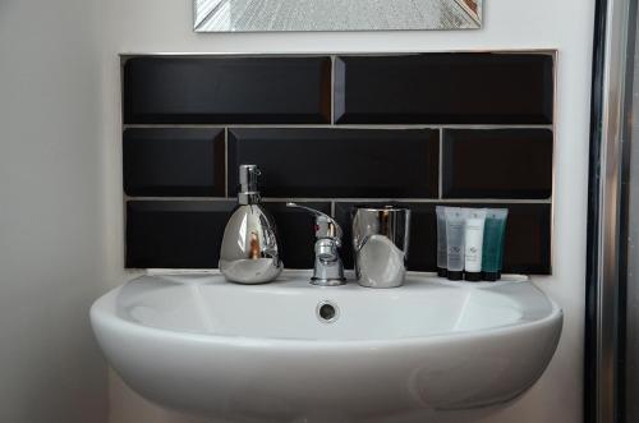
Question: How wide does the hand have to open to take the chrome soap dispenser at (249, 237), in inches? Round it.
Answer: Roughly 3 inches.

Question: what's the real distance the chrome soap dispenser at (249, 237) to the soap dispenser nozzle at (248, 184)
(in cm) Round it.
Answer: Roughly 8 centimetres.

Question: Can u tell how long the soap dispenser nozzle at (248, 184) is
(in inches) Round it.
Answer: Roughly 2 inches.

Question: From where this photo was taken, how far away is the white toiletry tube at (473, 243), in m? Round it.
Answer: Roughly 1.43 metres.

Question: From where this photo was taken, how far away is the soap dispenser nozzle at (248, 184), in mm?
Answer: Roughly 1437 millimetres.

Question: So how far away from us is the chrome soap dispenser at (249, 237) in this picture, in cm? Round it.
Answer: Roughly 142 centimetres.

